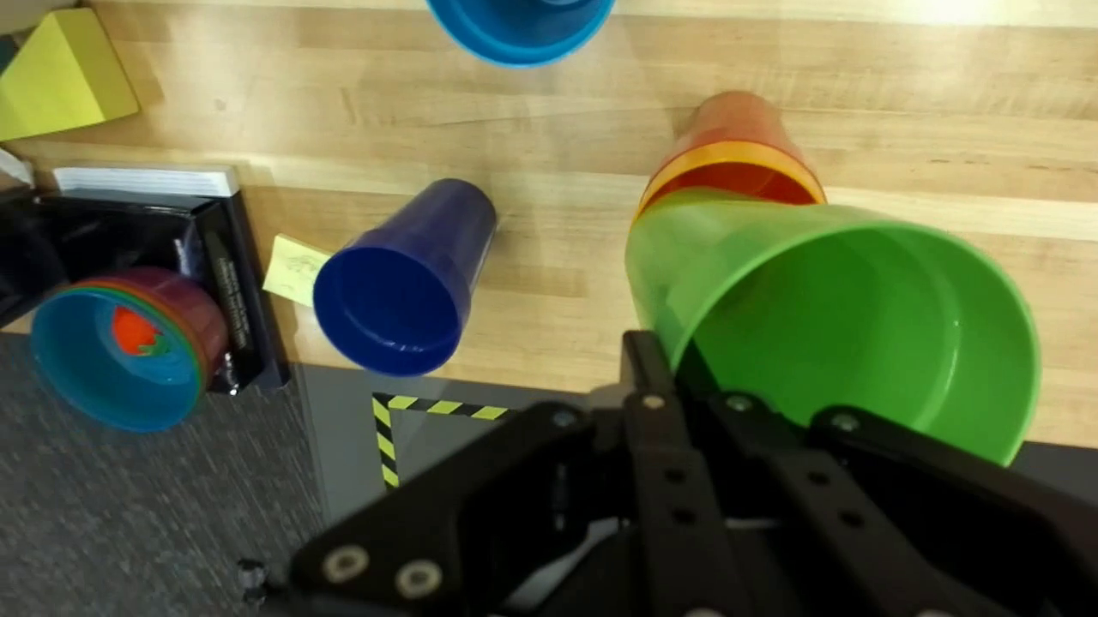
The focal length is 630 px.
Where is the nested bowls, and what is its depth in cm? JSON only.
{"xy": [201, 308], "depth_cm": 47.0}
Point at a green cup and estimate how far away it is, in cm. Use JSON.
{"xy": [866, 317], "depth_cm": 21.0}
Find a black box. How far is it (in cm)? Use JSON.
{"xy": [129, 232], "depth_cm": 47.6}
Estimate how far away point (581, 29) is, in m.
0.274
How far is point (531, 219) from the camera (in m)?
0.482
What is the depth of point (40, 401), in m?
2.170
